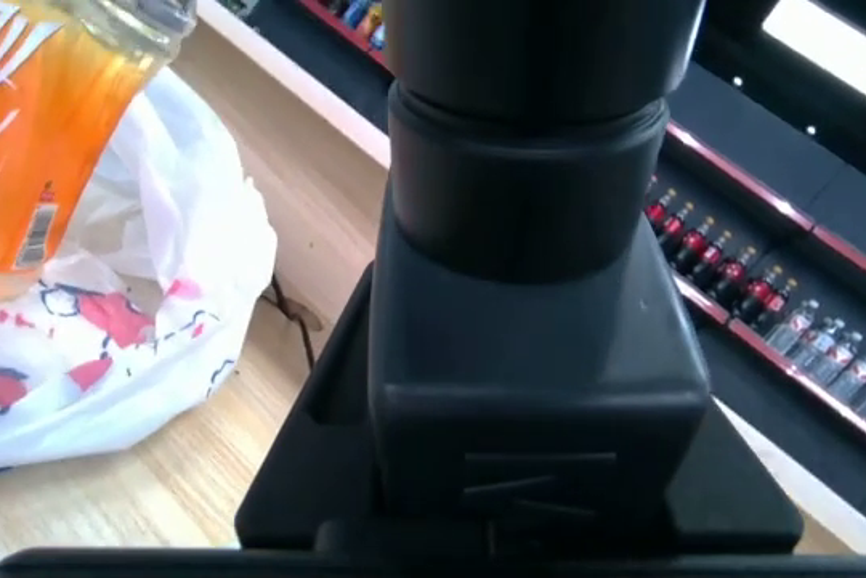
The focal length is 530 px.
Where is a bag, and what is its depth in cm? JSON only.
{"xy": [116, 304], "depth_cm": 29.6}
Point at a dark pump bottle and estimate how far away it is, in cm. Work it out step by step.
Pixel: (725, 286)
Edges: (717, 300), (749, 246)
Size in pixels = sqrt((749 - 717)^2 + (300 - 246)^2) = 63 px
Real size ≈ 21.1 cm
Depth = focal length * real size / size in pixels = 530 * 21.1 / 63 = 177.5 cm
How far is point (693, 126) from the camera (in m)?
1.888
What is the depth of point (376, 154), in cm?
37.7
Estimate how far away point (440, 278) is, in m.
0.064
